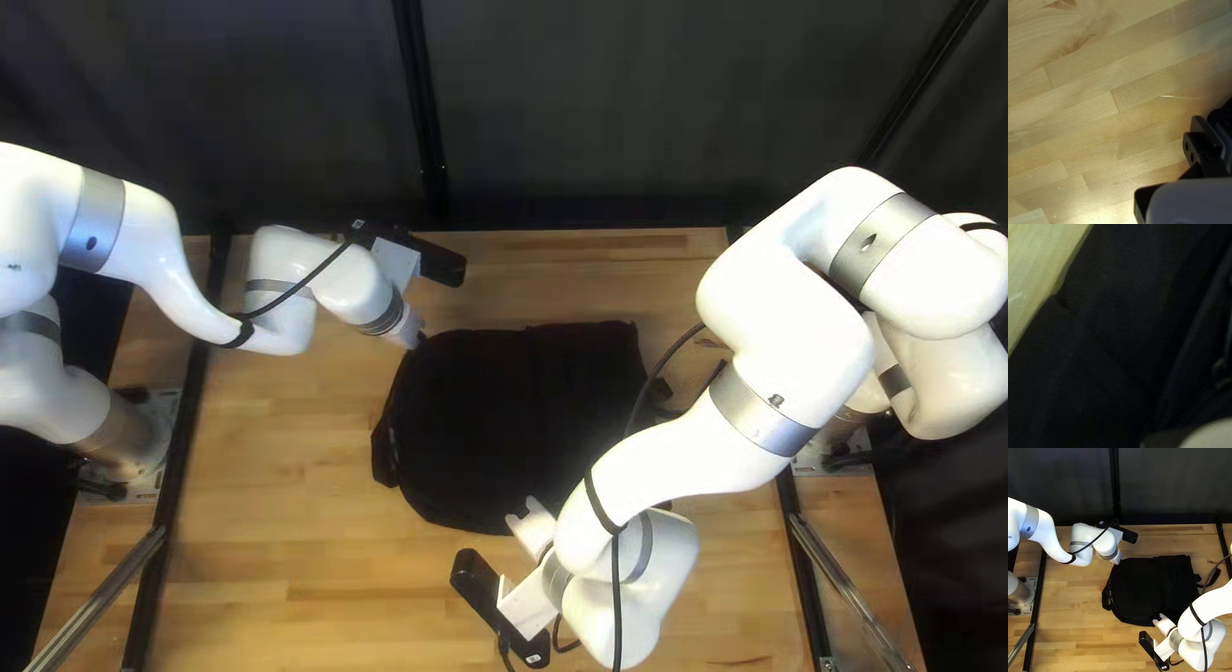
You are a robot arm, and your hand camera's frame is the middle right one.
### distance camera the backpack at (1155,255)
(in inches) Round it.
The backpack at (1155,255) is at a depth of 7 in.

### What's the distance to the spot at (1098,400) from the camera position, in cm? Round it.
The spot at (1098,400) lies at roughly 19 cm from the camera.

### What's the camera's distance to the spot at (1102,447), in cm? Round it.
The spot at (1102,447) lies at roughly 20 cm from the camera.

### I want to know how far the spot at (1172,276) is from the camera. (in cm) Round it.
The spot at (1172,276) lies at roughly 18 cm from the camera.

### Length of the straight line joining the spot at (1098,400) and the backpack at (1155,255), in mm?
The real-world distance between the spot at (1098,400) and the backpack at (1155,255) is approximately 63 mm.

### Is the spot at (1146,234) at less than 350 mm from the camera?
yes

